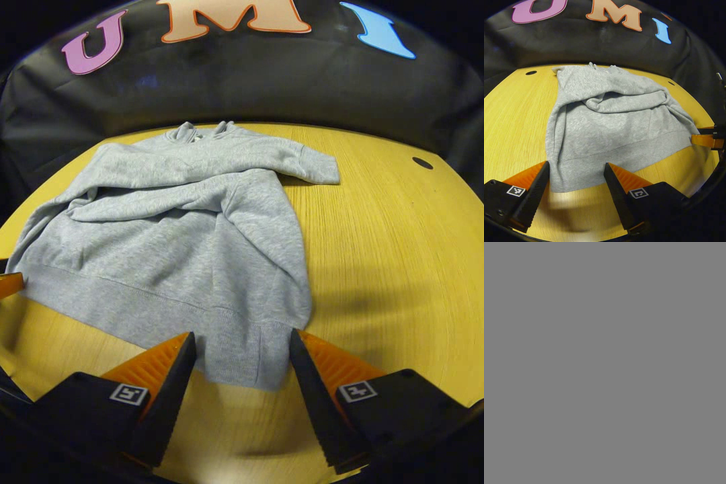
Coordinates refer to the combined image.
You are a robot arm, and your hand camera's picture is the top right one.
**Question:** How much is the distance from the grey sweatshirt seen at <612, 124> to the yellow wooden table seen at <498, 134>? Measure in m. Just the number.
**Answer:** 0.225

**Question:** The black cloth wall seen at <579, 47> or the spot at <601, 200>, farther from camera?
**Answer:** black cloth wall seen at <579, 47>

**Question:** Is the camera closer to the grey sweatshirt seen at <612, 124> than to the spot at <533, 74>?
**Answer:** yes

